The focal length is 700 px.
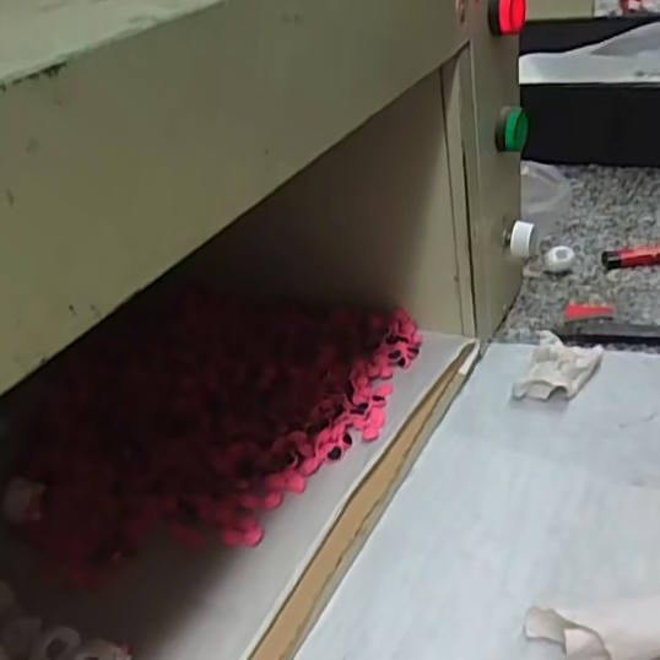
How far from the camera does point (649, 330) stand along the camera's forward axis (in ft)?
1.680

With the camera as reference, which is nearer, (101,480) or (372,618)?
(372,618)

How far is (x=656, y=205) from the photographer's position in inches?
28.71

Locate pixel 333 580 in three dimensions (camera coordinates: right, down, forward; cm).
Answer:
(0.2, 12.8, 35.8)

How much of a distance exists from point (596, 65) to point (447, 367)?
85.7 centimetres

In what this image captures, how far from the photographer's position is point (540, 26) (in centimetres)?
112.9

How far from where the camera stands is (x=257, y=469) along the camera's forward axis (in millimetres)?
418

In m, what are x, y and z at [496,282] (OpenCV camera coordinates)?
(0.127, -0.036, 0.536)

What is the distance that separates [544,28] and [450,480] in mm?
950

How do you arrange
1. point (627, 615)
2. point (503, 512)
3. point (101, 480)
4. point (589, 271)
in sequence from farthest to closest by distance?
point (589, 271)
point (101, 480)
point (503, 512)
point (627, 615)

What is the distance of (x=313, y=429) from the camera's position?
0.440 m

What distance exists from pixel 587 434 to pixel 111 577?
0.956 feet

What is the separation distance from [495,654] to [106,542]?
0.710 feet

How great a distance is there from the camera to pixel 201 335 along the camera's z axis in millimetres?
549

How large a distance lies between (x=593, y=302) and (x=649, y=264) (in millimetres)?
90

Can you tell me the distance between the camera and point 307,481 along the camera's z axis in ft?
1.347

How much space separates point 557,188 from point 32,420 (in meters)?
0.442

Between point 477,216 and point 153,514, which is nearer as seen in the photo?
point 153,514

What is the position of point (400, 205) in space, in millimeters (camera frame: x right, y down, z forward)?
(54, -96, 538)

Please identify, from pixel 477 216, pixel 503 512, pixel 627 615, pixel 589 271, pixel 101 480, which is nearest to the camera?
pixel 627 615

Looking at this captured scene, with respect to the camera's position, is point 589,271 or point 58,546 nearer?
point 58,546

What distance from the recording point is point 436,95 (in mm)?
410

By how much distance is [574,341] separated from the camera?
0.521 metres
